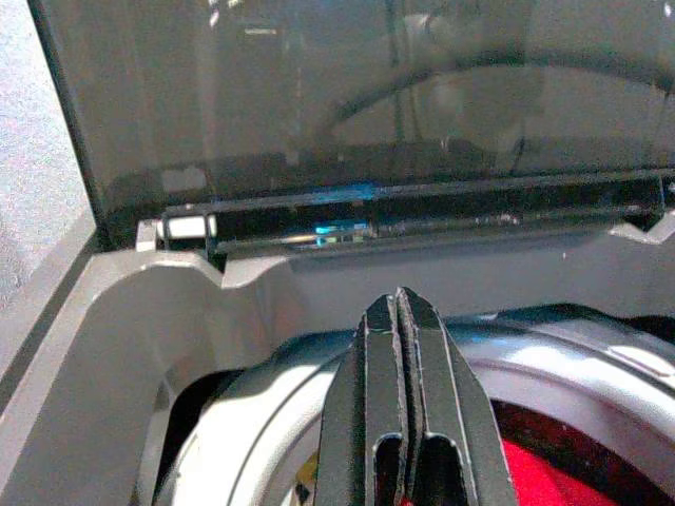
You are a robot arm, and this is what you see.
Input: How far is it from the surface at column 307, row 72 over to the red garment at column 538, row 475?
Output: Looks like 377 mm.
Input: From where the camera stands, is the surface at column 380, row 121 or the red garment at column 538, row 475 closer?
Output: The surface at column 380, row 121 is nearer.
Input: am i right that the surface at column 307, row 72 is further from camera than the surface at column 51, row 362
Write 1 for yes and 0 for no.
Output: 1
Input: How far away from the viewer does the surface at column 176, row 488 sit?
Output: It's about 260 mm away.
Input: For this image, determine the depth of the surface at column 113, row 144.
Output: Roughly 230 mm from the viewpoint.
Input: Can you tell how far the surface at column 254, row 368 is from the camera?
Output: That's 324 mm.
